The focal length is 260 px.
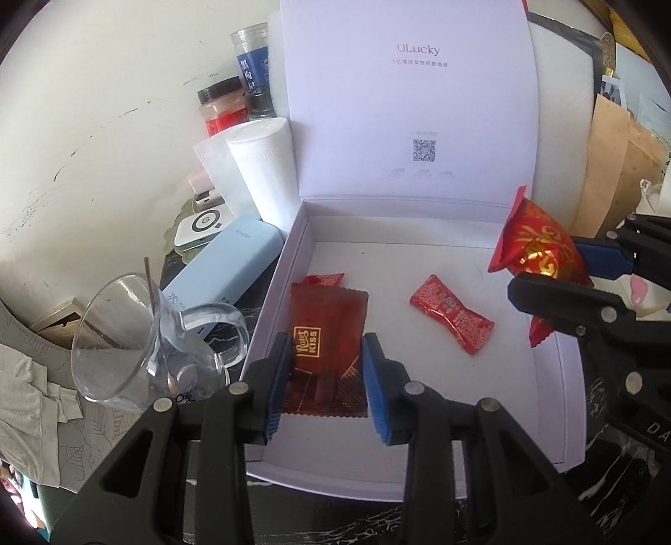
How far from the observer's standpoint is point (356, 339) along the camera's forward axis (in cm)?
11.4

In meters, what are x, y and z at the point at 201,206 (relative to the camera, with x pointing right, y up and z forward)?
(-0.178, 0.090, 0.328)

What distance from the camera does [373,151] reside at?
195 millimetres

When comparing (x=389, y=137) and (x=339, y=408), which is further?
(x=389, y=137)

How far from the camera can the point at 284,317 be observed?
7.47 inches

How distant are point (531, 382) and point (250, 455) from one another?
219mm

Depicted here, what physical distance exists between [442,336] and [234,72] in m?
0.399

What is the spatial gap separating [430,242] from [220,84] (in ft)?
0.997

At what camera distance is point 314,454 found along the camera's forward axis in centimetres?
14.5

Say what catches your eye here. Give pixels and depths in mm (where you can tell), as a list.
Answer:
- lid (411, 105): 165 mm
- small red sweet (323, 279)
- open white box (386, 458): 138 mm
- dark red wafer pack (329, 335): 117 mm

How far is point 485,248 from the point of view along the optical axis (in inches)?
9.09

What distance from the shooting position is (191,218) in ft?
1.025

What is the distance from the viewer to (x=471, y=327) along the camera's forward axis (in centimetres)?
17.9

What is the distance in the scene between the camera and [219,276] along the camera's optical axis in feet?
0.749

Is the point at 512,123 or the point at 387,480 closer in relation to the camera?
the point at 387,480

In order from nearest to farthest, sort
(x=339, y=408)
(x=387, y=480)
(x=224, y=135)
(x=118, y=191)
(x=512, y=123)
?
(x=339, y=408) → (x=387, y=480) → (x=512, y=123) → (x=224, y=135) → (x=118, y=191)

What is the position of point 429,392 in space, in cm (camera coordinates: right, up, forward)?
(3.3, -3.9, 7.1)

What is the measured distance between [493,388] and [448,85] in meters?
0.239
